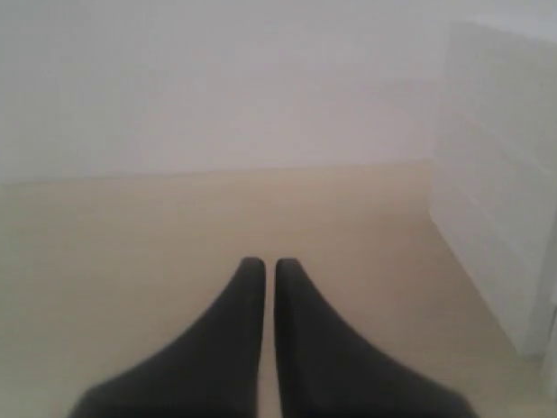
Checking: how far is the surface at (169, 68) from my camera right now? Use a full sentence.
Answer:
The photo places the surface at (169, 68) at a depth of 0.467 metres.
Let me know whether the surface at (139, 160) is farther from the camera than 0.2 metres. (Y/N)
Answer:
Y
How far off is the surface at (266, 69) from whoever took this picture? Use a full sentence.
Answer:
The depth of the surface at (266, 69) is 0.472 metres.
How far does the surface at (152, 139) lie from the point of view of this shot? Use a full sentence.
Answer:
The surface at (152, 139) appears at a camera distance of 0.506 metres.
Tell me the distance between the camera and the surface at (242, 108). Use a full sentence.
Answer:
The surface at (242, 108) lies at roughly 0.492 metres from the camera.
From where this photo was taken, how far away is the surface at (162, 142)? Use a full sentence.
Answer:
The estimated depth of the surface at (162, 142) from the camera is 0.509 metres.
